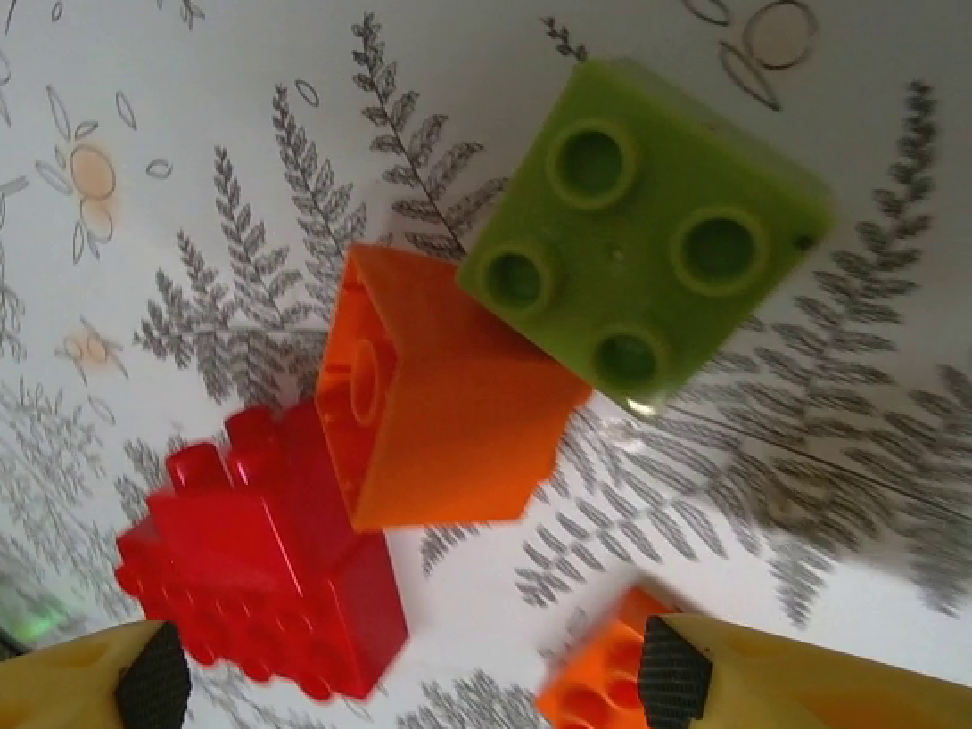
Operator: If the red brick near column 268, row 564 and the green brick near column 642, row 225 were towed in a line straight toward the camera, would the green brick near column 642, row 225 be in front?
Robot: yes
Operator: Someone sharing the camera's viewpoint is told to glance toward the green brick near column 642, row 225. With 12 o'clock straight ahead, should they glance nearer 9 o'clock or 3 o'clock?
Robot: 3 o'clock
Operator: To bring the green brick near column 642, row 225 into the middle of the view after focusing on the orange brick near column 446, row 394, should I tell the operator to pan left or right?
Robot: right
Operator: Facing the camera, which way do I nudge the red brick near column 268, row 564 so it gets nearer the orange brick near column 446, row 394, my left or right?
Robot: left
